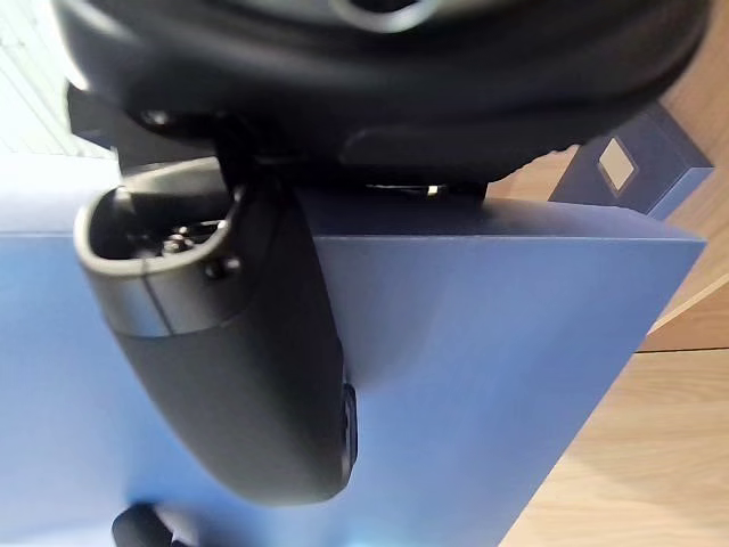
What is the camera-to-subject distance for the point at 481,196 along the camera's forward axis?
0.290 ft

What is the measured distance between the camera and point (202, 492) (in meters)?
0.166

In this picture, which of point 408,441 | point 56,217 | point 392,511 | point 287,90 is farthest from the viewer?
point 392,511

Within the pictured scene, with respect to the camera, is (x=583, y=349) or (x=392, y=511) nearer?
(x=583, y=349)

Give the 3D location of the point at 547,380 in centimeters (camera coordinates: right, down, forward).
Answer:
(5.9, 3.5, 11.7)

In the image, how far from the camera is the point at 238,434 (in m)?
0.062

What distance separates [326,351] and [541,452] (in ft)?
0.375

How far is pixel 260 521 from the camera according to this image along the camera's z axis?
0.501ft

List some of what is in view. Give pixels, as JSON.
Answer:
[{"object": "pale label", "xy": [622, 164]}, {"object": "dark blue box", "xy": [653, 194]}]

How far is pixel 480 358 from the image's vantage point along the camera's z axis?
0.104 metres

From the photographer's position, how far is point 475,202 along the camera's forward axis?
8.6cm

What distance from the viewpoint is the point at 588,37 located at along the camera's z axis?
4.4cm

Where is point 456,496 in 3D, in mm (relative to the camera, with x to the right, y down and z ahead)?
(36, 93, 147)

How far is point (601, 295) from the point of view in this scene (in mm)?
95

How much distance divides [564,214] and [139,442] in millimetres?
183

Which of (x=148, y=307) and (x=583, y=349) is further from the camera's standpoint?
(x=583, y=349)
